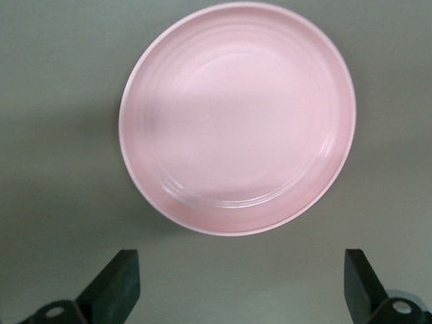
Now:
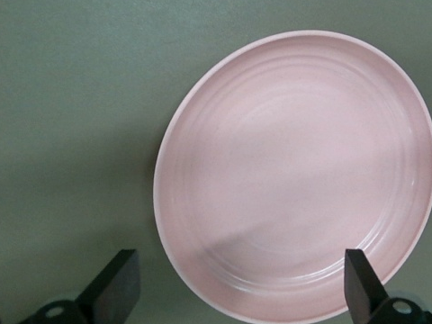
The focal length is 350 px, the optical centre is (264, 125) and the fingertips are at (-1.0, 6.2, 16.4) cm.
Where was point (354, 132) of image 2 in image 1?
[293, 96]
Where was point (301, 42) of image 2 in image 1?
[258, 12]
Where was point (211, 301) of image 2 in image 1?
[170, 216]
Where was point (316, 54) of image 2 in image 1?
[270, 25]
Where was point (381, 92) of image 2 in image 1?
[320, 68]
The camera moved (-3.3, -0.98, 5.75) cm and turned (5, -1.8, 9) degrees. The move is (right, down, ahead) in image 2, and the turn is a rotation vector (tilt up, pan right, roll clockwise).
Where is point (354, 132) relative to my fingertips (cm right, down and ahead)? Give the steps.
Same point in image 1: (293, 96)
Lens distortion: small
With the camera's turn undone = (293, 96) rotated by (-5, 1.8, -9) degrees = (301, 121)
Shift in x = 301 - 354 = -53 px
Pixels from centre = 301 - 264 = 37 px
Depth = (focal length × move right - pixels from centre × move ahead) / shift = (350 × (-3.3) - 37 × 5.75) / (-53) = (-1155 - 212.75) / (-53) = -1367.75 / (-53) = 25.8 cm
Right of the camera = (x - centre x) × depth / focal length = (354 - 264) × 25.8 / 350 = 6.6 cm
Down from the camera = (y - centre y) × depth / focal length = (132 - 125) × 25.8 / 350 = 0.5 cm
From the fingertips = (right, down, depth) - fingertips = (6.6, 0.5, 25.8) - (-1.0, 6.2, 16.4) = (7.6, -5.7, 9.4) cm
Is that point where the fingertips would close? no
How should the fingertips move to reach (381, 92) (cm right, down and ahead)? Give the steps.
Same point in image 1: (320, 68)
Lens distortion: small
With the camera's turn undone = (320, 68) rotated by (-5, 1.8, -9) degrees = (323, 90)
Shift in x = 323 - 381 = -58 px
Pixels from centre = 323 - 264 = 59 px
Depth = (focal length × move right - pixels from centre × move ahead) / shift = (350 × (-3.3) - 59 × 5.75) / (-58) = (-1155 - 339.25) / (-58) = -1494.25 / (-58) = 25.8 cm
Right of the camera = (x - centre x) × depth / focal length = (381 - 264) × 25.8 / 350 = 8.6 cm
Down from the camera = (y - centre y) × depth / focal length = (92 - 125) × 25.8 / 350 = -2.4 cm
From the fingertips = (right, down, depth) - fingertips = (8.6, -2.4, 25.8) - (-1.0, 6.2, 16.4) = (9.6, -8.6, 9.4) cm
Is that point where the fingertips would close? no
